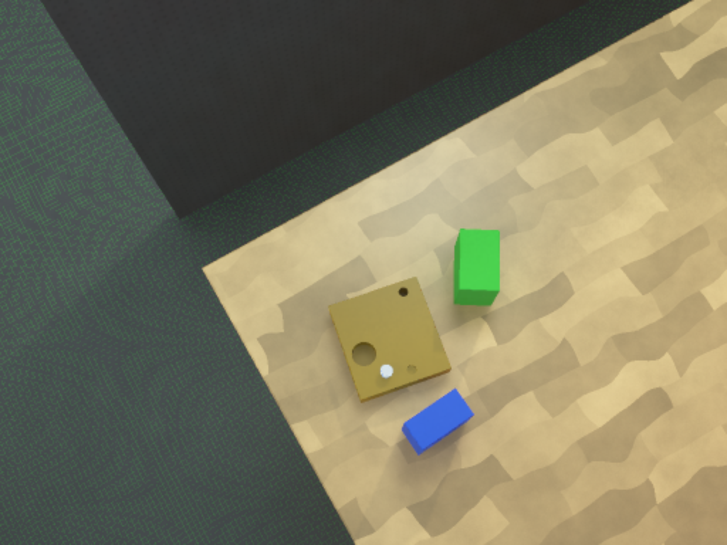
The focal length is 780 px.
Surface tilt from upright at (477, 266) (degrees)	90
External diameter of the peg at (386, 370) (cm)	1.3
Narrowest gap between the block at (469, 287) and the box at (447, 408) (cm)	10.3
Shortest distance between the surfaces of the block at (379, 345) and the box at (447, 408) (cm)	2.5
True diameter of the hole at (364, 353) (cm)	2.6
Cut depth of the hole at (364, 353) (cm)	1.4
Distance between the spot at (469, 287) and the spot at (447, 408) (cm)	12.7
